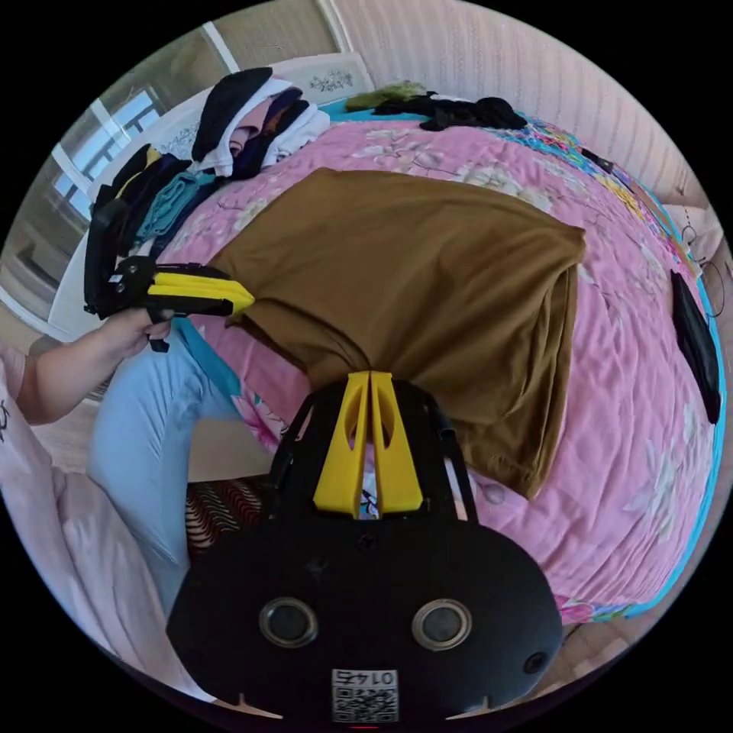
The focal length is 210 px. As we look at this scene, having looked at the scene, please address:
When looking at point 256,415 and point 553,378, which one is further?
point 256,415

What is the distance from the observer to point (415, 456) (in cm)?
7.2

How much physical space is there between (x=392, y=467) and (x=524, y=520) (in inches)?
5.63

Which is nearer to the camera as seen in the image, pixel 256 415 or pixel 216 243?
pixel 256 415

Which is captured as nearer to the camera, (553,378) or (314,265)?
(553,378)

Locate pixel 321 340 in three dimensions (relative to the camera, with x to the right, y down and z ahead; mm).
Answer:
(-37, -27, 167)

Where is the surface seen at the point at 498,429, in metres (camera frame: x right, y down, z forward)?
(0.089, 0.038, 0.126)

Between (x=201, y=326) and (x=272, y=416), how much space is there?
190mm

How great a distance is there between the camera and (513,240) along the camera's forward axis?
14.2 cm

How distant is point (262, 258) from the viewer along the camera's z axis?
0.226m

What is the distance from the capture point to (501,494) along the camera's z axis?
121 mm

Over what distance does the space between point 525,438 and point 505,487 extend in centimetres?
3.8

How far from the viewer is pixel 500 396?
0.412 ft

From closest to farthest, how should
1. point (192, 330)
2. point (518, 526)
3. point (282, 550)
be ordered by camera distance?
1. point (282, 550)
2. point (518, 526)
3. point (192, 330)

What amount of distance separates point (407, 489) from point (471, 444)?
90 mm

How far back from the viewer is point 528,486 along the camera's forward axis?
0.364 feet

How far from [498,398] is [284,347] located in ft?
0.560

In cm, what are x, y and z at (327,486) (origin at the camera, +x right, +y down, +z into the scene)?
(-1.3, 3.6, 6.3)

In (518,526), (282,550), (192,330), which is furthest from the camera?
(192,330)

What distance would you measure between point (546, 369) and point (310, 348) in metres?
0.181

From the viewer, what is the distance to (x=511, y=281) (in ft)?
0.440

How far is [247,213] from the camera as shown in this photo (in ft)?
0.929

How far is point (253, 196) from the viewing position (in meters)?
0.300
